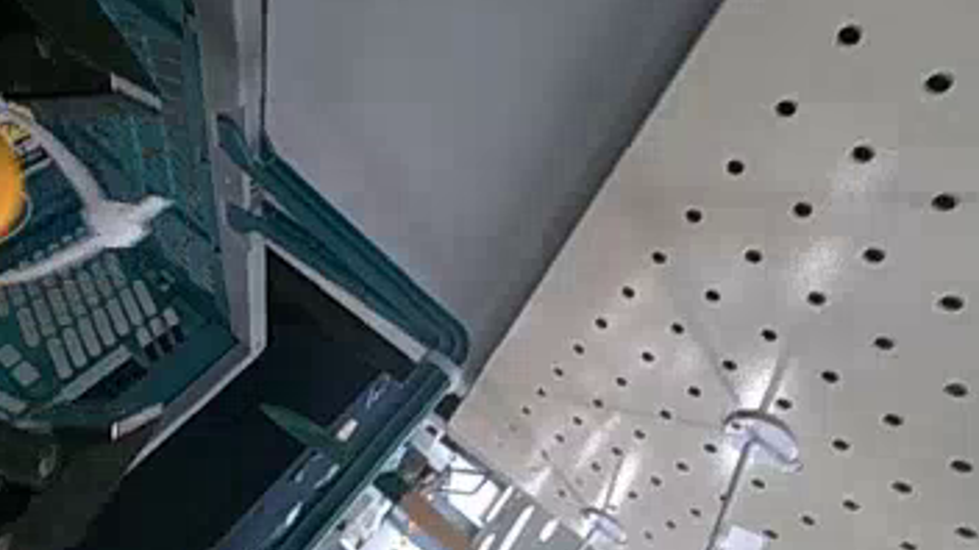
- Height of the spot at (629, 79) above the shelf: 0.0 centimeters
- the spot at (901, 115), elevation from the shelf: 3.4 centimeters
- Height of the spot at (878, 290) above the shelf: 3.5 centimeters
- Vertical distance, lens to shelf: 26.4 centimeters
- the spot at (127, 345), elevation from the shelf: 19.6 centimeters
